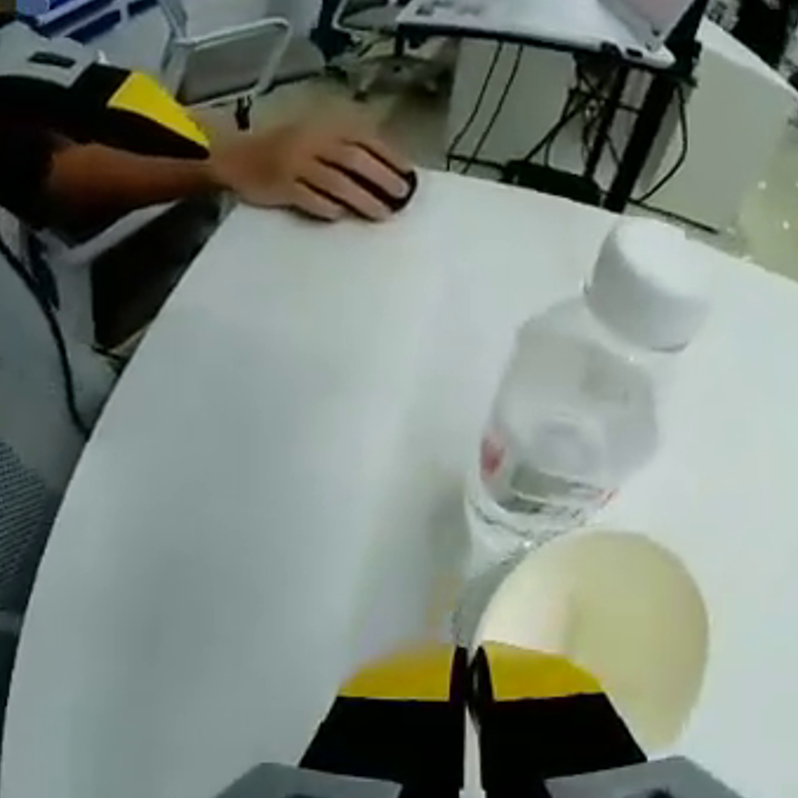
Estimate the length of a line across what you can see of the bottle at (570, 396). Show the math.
Physical span ≈ 5.2 cm
Endpoints: (504, 372), (656, 428)
Span in the image = √((656 − 504)² + (428 − 372)²) = 162 px
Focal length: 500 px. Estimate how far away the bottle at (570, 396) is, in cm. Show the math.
Distance from the camera = focal length × physical span ÷ span in the image = 500 × 5.2 ÷ 162 = 16.0 cm
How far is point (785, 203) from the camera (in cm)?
218.9
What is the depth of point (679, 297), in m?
0.107
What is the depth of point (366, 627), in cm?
22.2
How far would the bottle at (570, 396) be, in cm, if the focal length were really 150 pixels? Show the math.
Distance from the camera = focal length × physical span ÷ span in the image = 150 × 5.2 ÷ 162 = 4.8 cm
